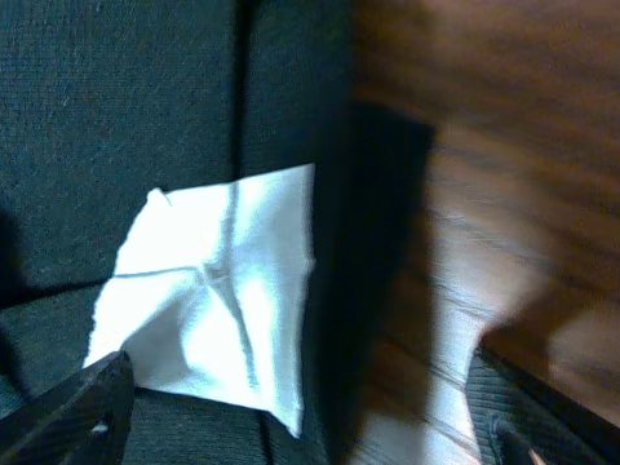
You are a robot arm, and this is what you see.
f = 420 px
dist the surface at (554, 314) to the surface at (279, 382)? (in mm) Close to 59 millimetres.
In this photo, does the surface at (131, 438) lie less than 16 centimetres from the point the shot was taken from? Yes.
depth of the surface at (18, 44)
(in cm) I'd say 8.0 centimetres.
